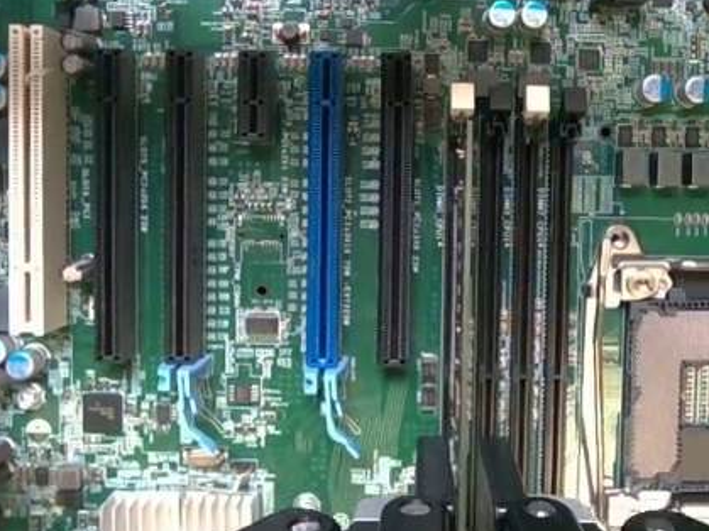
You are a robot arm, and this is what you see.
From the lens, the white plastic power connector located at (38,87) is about 18.1 centimeters away.
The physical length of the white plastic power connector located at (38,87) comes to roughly 8.5 centimeters.
